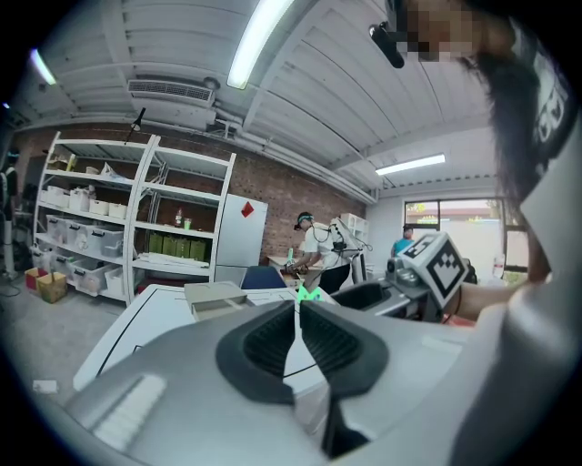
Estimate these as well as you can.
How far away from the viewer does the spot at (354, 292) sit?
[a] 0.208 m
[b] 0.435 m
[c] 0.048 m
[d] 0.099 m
[a] 0.208 m

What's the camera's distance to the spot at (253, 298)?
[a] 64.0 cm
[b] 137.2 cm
[a] 64.0 cm

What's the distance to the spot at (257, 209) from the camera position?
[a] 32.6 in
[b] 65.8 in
[b] 65.8 in

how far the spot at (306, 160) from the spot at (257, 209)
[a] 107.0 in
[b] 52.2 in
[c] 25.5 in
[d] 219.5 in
[b] 52.2 in

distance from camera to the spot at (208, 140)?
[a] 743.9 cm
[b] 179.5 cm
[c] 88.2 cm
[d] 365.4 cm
[b] 179.5 cm

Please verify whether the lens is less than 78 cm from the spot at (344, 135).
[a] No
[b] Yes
[a] No

